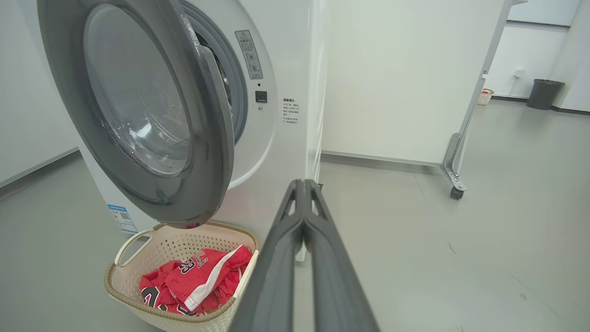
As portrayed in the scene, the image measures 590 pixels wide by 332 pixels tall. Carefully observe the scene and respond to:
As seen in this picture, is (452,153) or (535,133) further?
(535,133)

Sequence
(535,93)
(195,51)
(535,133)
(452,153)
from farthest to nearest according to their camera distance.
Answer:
(535,93)
(535,133)
(452,153)
(195,51)

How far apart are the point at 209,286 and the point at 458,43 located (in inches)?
41.87

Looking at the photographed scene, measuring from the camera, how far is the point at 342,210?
838mm

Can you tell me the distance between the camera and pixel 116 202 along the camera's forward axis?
2.007 feet

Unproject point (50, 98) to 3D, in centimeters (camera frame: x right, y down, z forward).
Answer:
(-102.5, -27.4, 91.0)

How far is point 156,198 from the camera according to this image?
0.457 meters

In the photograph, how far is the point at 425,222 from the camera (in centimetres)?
78.9

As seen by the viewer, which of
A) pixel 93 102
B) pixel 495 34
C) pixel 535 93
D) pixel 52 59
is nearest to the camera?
pixel 52 59

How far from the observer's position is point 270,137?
0.444 meters

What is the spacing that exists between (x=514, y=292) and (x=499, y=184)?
0.609 m

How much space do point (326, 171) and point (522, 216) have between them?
2.490 feet

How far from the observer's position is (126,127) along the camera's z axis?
0.498 metres

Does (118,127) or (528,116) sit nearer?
(118,127)

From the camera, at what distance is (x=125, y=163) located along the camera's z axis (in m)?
0.490

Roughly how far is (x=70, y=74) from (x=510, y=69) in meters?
3.576

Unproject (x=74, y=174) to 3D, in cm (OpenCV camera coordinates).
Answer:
(-99.3, 5.0, 99.8)

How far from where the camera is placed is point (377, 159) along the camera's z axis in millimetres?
1082

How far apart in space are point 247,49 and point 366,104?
69.7 centimetres

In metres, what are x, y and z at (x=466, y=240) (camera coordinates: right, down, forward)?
(0.551, 0.246, 0.713)

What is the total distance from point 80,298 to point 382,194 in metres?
0.986

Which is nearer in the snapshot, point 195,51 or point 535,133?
point 195,51

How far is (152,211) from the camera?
0.469 metres
